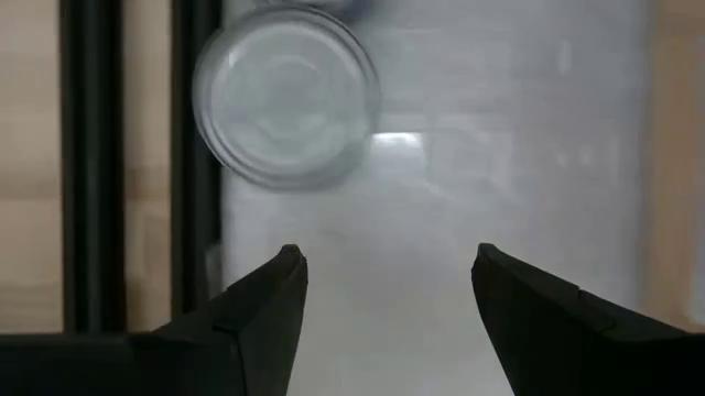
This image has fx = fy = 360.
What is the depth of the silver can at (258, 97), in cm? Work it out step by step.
Real size ≈ 10.1 cm
Edges: (192, 97), (379, 97)
Size in the image = 379 - 192 = 187 px
Distance from the camera = focal length · real size / size in the image = 360 · 10.1 / 187 = 19.4 cm
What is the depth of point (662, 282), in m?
0.203
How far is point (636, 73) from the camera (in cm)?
19.8
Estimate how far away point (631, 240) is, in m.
0.202
